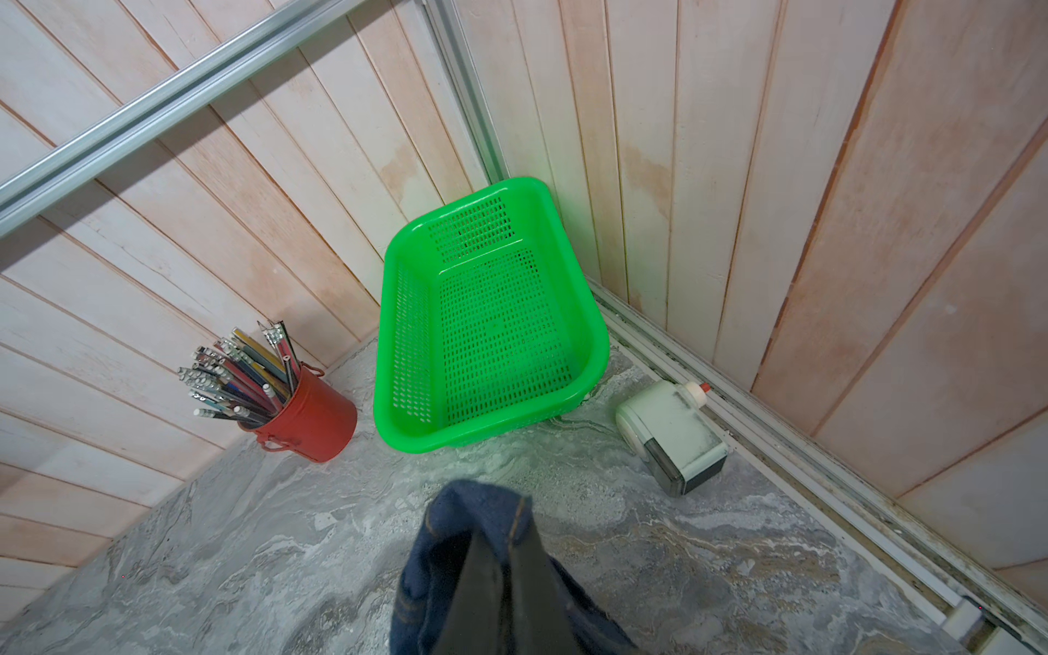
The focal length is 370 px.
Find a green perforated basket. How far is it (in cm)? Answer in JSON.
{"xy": [493, 333], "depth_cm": 54.2}
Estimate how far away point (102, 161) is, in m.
0.374
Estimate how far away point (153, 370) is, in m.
0.516
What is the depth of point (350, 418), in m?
0.531
